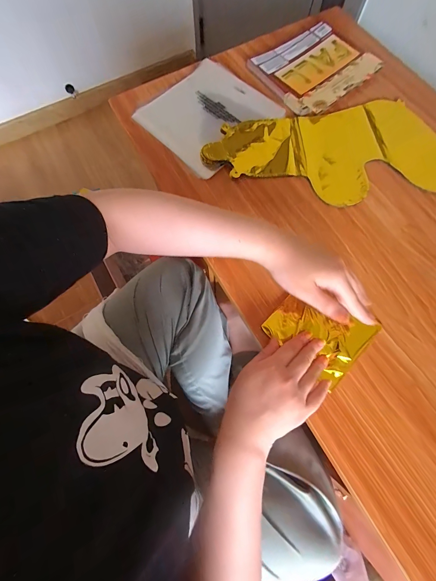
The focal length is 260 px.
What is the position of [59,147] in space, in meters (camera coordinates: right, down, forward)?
(-0.867, -0.784, 1.408)

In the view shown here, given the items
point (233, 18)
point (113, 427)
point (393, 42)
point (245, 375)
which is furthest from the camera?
point (233, 18)

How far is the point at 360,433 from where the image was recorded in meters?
0.336

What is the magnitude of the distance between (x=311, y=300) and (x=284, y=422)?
14.0 cm

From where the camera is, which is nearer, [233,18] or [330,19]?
[330,19]

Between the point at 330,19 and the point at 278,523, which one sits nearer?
the point at 278,523

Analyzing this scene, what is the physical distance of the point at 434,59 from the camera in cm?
76.8

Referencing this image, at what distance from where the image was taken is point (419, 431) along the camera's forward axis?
1.062 feet

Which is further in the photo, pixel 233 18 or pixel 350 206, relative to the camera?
pixel 233 18

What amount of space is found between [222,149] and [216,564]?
55.4cm

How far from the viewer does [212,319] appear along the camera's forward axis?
55.4 centimetres

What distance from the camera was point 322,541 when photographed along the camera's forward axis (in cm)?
39.1

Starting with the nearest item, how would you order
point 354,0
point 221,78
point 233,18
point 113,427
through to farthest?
1. point 113,427
2. point 221,78
3. point 354,0
4. point 233,18

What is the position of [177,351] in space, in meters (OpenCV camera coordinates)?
(-0.083, 0.126, 0.537)

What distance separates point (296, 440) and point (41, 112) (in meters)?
1.906

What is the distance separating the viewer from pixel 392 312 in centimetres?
38.1

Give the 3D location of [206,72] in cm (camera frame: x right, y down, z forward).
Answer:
(-2.2, -41.6, 49.1)

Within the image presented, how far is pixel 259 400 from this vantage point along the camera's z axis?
288 mm

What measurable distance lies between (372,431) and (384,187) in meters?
0.375

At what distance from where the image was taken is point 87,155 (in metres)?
1.381

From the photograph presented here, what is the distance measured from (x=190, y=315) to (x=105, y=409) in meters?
0.287

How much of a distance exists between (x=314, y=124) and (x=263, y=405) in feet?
1.601

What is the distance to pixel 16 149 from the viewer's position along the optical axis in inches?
53.10
